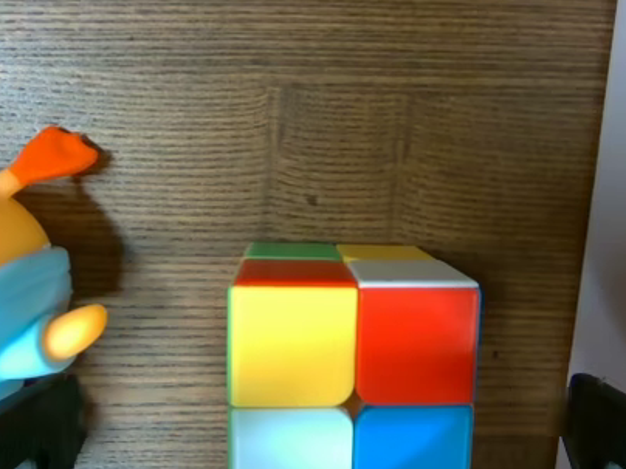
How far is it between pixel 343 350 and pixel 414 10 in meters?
0.10

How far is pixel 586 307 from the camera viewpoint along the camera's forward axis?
0.14 m

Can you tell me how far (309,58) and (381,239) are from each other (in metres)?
0.06

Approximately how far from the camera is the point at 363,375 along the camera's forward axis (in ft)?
0.33

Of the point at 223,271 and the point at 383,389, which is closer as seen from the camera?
the point at 383,389

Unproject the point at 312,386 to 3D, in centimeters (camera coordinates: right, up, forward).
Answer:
(0.0, -3.0, 10.0)

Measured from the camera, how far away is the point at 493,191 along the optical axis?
5.80 inches

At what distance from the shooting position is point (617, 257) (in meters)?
0.13

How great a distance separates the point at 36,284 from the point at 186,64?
6.9 cm

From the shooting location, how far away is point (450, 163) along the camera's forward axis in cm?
14.6

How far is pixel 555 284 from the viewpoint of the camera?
5.98 inches

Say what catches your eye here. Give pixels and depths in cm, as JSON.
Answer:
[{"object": "colourful cube", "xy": [346, 367], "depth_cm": 10.0}]

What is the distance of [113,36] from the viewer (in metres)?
0.14

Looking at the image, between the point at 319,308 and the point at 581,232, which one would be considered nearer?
the point at 319,308

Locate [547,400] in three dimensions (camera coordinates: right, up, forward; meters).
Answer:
(0.074, -0.052, 0.157)

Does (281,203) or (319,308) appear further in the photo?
(281,203)

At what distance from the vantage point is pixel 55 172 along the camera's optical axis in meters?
0.13

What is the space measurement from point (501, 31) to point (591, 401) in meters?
0.10
